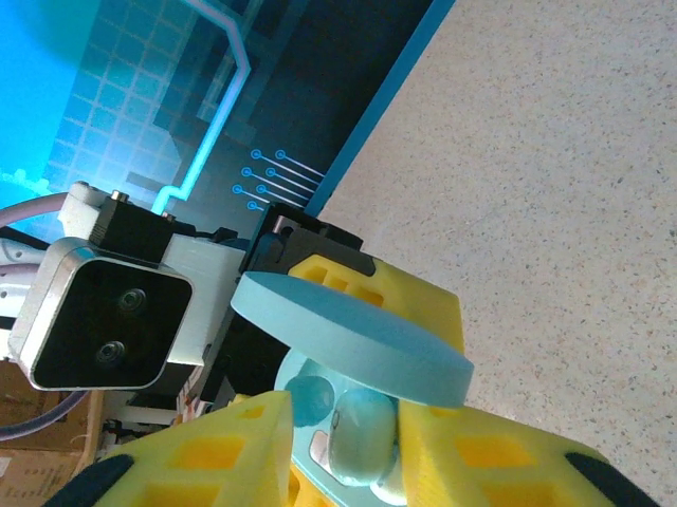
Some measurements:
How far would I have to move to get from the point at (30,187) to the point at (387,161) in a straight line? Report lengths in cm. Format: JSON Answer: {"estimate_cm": 55.2}
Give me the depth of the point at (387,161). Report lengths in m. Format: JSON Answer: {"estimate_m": 0.627}
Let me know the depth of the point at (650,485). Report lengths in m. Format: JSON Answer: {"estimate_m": 0.278}
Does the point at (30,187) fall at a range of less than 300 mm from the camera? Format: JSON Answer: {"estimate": false}
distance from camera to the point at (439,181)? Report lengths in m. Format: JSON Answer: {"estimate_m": 0.525}
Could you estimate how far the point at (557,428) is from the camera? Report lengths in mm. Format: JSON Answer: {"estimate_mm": 332}
